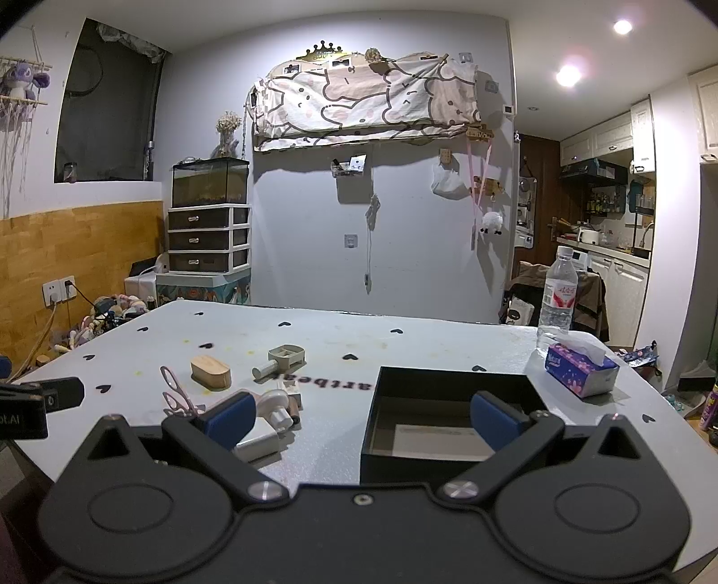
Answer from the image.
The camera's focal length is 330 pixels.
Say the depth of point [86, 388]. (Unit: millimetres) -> 397 millimetres
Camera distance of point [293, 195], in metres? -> 1.353 metres
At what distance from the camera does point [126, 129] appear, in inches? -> 45.2 inches
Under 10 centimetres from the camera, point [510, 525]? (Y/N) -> Y
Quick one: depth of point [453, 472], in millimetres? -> 256 millimetres
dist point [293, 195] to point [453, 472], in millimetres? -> 1326 millimetres
